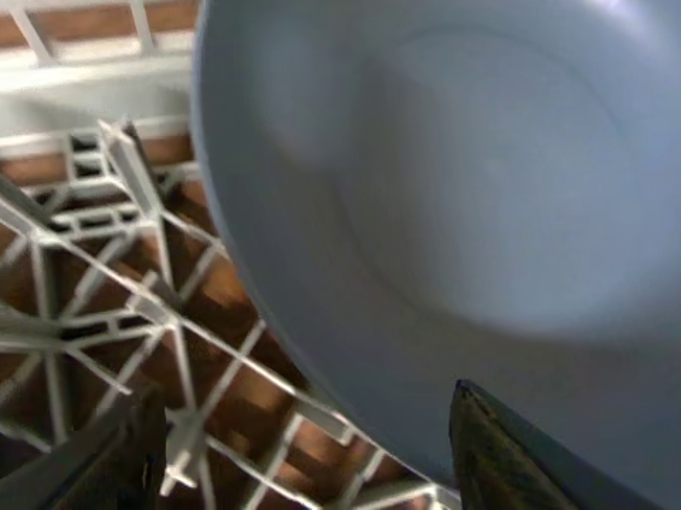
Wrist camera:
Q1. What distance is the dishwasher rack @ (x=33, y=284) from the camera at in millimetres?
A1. 198 millimetres.

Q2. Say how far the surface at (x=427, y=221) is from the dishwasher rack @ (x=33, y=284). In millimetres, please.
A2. 179 millimetres.

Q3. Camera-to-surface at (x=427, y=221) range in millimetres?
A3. 197 millimetres.

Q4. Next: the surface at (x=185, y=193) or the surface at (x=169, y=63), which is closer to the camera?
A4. The surface at (x=169, y=63).

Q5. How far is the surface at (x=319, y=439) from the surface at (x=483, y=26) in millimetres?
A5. 208 millimetres.

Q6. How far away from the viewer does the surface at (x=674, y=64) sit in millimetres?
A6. 215 millimetres.

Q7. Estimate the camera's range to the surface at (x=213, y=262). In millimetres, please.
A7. 220 millimetres.

